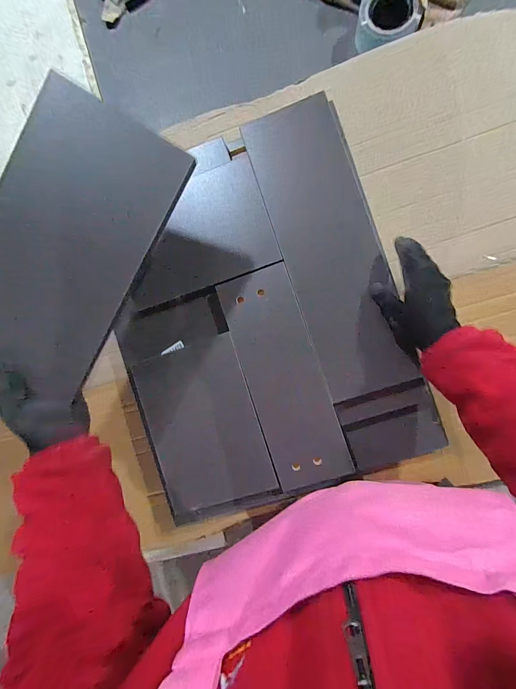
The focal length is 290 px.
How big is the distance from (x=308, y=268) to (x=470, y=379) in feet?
0.816

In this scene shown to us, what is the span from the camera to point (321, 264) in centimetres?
43.6

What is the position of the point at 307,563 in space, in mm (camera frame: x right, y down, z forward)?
(33, 143, 191)

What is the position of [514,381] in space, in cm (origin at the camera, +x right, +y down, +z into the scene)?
(25.9, 3.7, 29.4)

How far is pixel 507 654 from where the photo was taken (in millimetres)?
137

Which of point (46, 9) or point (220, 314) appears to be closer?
point (220, 314)

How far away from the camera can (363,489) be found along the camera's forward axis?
0.253 meters

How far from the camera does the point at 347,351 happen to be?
0.438 metres

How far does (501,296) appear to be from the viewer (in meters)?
0.515

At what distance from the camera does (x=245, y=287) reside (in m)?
0.453

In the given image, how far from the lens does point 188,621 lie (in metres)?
0.209

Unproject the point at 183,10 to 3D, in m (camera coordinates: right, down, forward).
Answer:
(-0.148, -0.666, 0.583)

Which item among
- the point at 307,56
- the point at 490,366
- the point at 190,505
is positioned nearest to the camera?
the point at 490,366

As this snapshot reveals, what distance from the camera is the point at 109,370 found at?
0.518m

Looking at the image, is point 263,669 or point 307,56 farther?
point 307,56

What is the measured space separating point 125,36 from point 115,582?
929 mm

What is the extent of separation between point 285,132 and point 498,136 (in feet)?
1.118

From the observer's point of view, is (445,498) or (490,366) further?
(490,366)

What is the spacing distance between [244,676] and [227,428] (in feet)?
0.973

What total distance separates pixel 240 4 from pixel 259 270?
561mm

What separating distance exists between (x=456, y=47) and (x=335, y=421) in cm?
59.3

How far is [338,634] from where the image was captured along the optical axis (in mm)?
151

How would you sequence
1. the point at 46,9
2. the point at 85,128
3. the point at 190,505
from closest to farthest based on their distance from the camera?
1. the point at 85,128
2. the point at 190,505
3. the point at 46,9
